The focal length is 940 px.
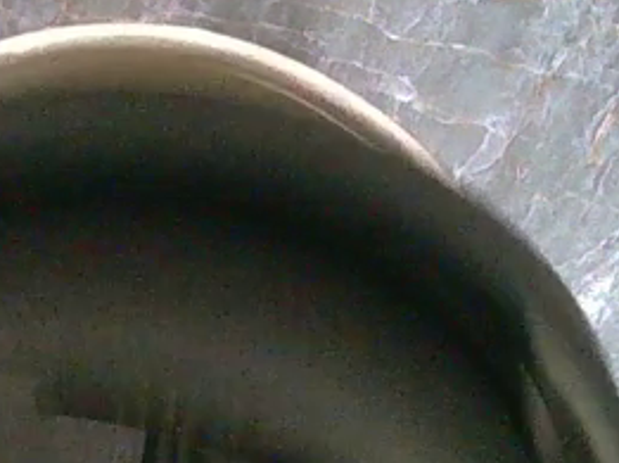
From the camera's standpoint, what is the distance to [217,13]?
19.9cm

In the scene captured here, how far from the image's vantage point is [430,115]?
20.5 centimetres

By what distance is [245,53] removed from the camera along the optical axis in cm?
20.0

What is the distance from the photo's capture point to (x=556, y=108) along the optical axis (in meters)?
0.207

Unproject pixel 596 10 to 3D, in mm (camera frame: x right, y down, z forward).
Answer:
(56, -44, 204)

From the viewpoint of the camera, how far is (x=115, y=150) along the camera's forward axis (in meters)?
0.083

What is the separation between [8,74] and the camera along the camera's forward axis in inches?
7.75

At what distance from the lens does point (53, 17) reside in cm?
19.6

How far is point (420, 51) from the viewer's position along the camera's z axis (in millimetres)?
203

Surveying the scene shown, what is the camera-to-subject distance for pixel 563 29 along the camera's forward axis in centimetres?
20.4
